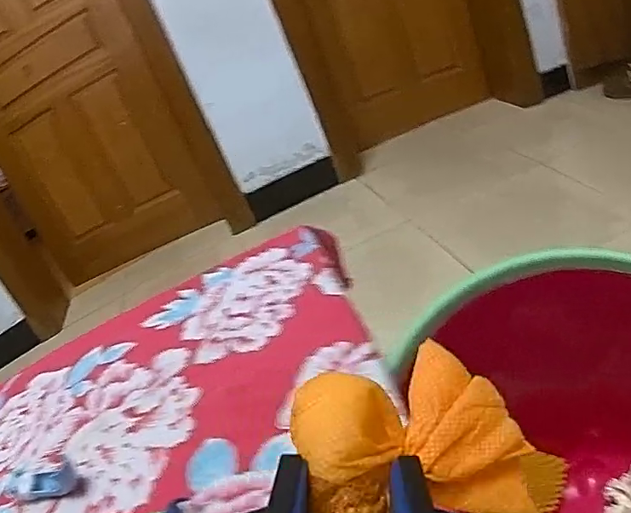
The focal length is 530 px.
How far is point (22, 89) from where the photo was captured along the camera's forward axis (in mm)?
1776

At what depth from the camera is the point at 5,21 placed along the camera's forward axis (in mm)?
1635

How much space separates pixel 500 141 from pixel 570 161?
0.34 m

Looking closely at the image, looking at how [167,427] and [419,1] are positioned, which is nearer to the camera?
[167,427]

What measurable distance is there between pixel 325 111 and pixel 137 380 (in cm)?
163.8

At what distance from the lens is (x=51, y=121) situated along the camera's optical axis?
73.20 inches

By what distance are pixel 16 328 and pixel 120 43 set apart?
116.6 centimetres

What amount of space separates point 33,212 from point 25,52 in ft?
2.25

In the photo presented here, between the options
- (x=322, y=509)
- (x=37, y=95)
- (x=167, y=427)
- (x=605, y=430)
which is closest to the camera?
(x=322, y=509)

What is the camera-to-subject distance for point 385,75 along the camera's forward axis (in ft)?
6.92

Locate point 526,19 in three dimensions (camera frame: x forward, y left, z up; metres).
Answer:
(1.916, -0.853, 1.030)

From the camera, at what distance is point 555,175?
1519 mm

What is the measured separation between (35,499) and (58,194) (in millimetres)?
1957

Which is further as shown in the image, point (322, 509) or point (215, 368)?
point (215, 368)

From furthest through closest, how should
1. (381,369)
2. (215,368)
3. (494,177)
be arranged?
(494,177) > (215,368) > (381,369)

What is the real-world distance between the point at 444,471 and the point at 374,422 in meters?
0.02

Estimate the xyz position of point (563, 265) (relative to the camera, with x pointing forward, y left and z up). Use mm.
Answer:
(322, -164, -2)

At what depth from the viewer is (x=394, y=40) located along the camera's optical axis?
206.0 centimetres

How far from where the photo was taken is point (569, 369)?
359 mm

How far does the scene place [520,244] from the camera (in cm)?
128.4

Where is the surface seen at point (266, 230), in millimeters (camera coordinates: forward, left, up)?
(1900, 179, 96)

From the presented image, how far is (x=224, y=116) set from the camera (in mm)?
1782

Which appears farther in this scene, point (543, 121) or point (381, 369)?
point (543, 121)
